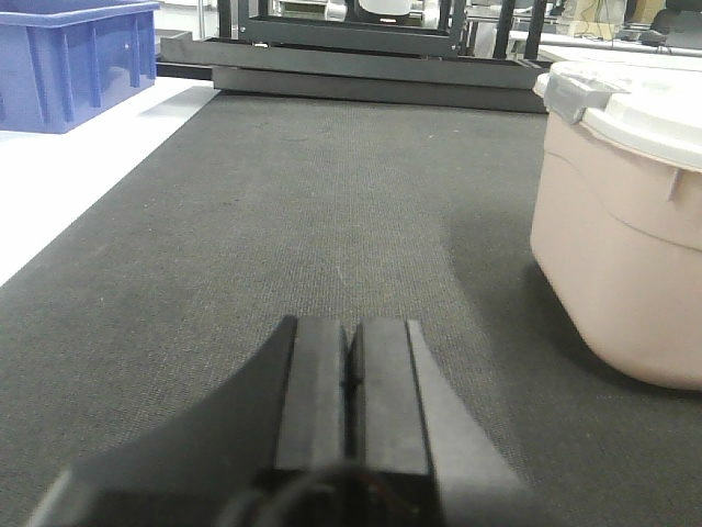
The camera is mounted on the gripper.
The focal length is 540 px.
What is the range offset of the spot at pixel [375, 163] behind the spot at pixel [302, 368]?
The spot at pixel [375, 163] is farther by 60.8 cm.
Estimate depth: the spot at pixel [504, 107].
Somewhere near 100.9 cm.
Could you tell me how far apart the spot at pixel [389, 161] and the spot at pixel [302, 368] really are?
About 62.8 cm apart.
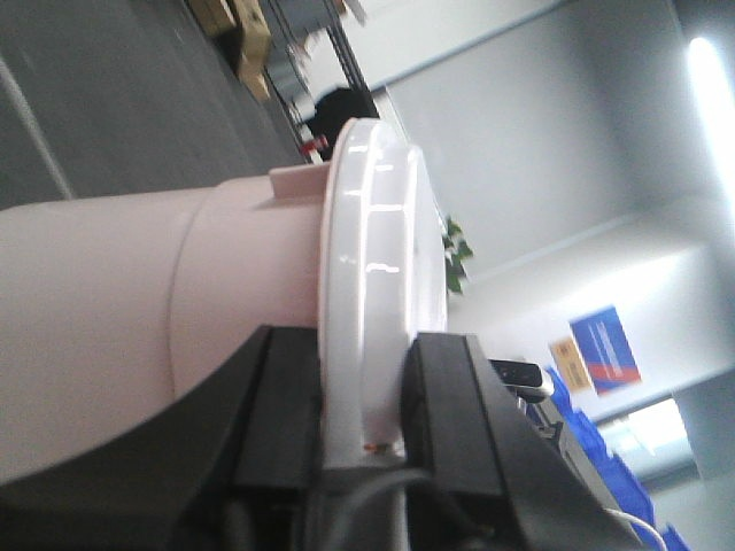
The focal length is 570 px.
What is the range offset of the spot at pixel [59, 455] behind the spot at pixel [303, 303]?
The spot at pixel [59, 455] is farther by 4.0 cm.
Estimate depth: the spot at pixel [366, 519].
Somewhere near 10.8 cm.
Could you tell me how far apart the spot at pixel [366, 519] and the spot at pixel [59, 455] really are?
About 11.8 cm apart.
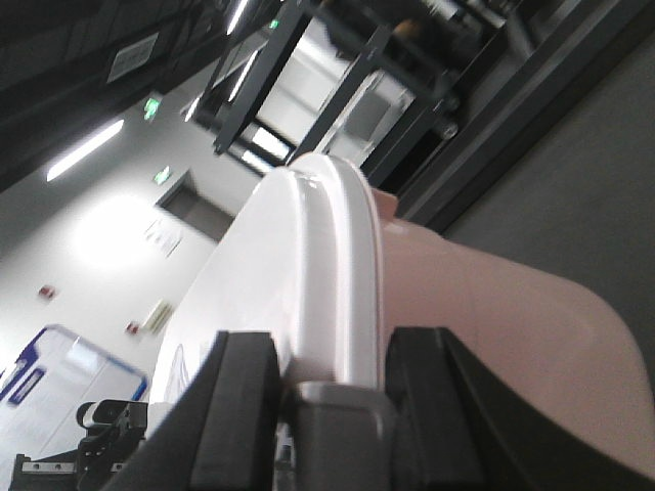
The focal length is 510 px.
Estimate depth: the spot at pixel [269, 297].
Somewhere near 15.4 cm.
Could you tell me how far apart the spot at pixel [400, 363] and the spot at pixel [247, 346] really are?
About 3.0 cm apart.
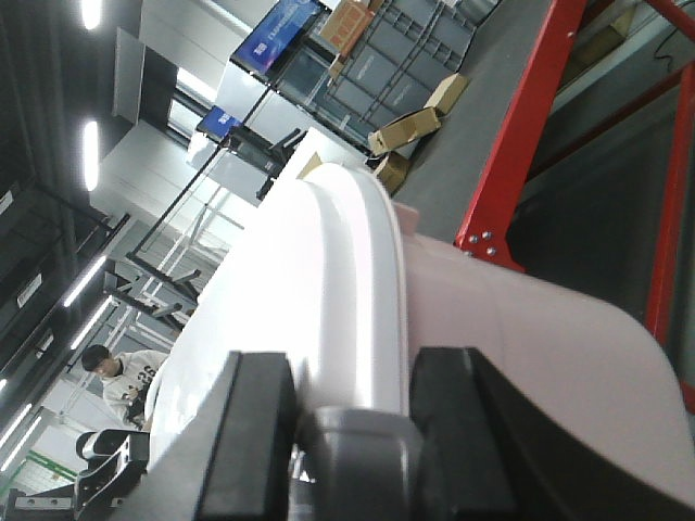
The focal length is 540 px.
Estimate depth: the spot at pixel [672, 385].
Somewhere near 18.9 cm.
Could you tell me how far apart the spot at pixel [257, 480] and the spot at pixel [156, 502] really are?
About 1.3 cm apart.
